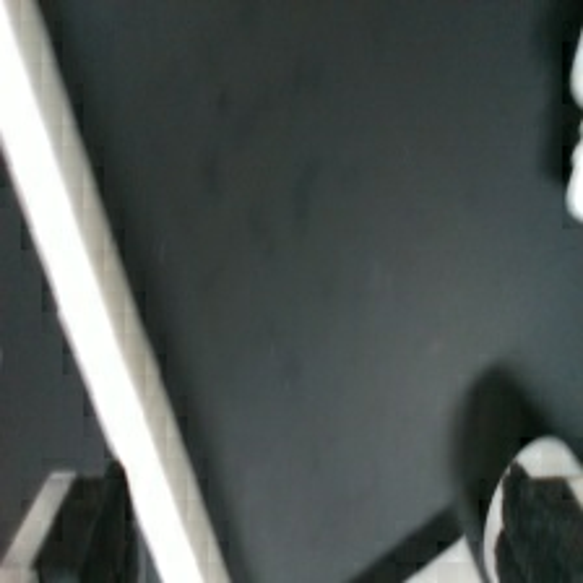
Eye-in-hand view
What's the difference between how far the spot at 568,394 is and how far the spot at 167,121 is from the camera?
The spot at 568,394 sits deeper in the scene than the spot at 167,121, by 3.8 cm.
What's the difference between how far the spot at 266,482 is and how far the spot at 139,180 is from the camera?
The spot at 266,482 sits deeper in the scene than the spot at 139,180, by 3.6 cm.
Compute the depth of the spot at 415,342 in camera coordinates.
The picture puts the spot at 415,342 at a depth of 26.2 cm.
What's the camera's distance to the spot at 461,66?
The estimated depth of the spot at 461,66 from the camera is 23.5 cm.
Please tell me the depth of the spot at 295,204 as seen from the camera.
The spot at 295,204 sits 24.5 cm from the camera.
